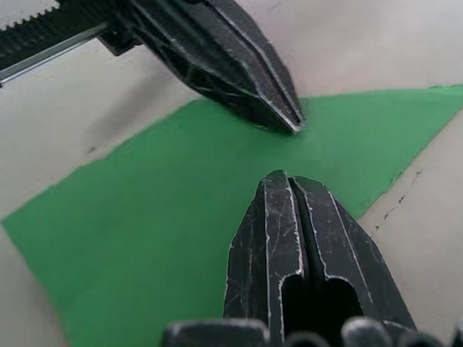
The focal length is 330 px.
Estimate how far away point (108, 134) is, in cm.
13.3
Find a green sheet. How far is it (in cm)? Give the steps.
Position in the image: (167, 188)
Edges: (50, 300), (409, 88)
Size in the image = √((409 − 50)² + (300 − 88)²) = 417 px
True size ≈ 13.5 cm
Distance from the camera = focal length × true size / size in the image = 330 × 13.5 / 417 = 10.7 cm
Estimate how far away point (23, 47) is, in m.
0.105
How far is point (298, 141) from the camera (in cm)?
11.4
